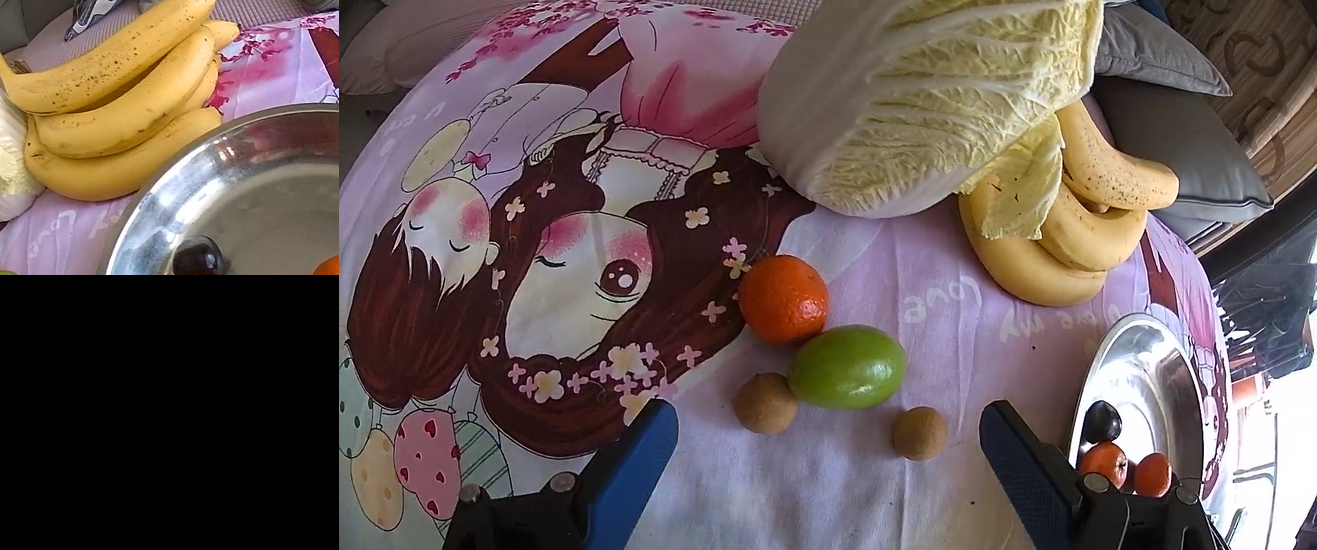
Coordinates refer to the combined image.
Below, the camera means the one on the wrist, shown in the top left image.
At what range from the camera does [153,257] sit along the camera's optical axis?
0.635 ft

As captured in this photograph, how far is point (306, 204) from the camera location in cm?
18.8

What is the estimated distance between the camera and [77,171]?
0.257m

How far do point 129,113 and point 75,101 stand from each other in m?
0.045

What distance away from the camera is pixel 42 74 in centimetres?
24.0

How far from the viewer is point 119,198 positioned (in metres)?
0.261

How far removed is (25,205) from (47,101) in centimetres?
11.6

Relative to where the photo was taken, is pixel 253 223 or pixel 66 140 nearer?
pixel 253 223

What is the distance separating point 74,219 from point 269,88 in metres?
0.204

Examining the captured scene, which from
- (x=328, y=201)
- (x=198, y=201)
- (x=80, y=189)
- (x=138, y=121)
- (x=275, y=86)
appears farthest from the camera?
(x=275, y=86)

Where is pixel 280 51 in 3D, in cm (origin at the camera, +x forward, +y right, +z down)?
(31.8, 11.0, -9.4)

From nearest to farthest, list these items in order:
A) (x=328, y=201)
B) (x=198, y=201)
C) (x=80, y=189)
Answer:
(x=328, y=201) < (x=198, y=201) < (x=80, y=189)

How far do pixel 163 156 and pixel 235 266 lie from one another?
103mm

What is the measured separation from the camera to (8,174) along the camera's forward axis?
0.221 metres

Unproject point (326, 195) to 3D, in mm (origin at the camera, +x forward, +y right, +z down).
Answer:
(185, 98, 34)

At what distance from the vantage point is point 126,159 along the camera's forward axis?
251 mm

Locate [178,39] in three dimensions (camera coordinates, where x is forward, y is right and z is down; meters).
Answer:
(0.245, 0.005, -0.077)

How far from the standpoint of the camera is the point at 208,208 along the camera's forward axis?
0.210 metres

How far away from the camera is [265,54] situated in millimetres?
326

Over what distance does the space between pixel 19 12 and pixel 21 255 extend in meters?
1.010

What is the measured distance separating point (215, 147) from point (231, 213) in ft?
0.148

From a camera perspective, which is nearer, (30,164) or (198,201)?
(198,201)
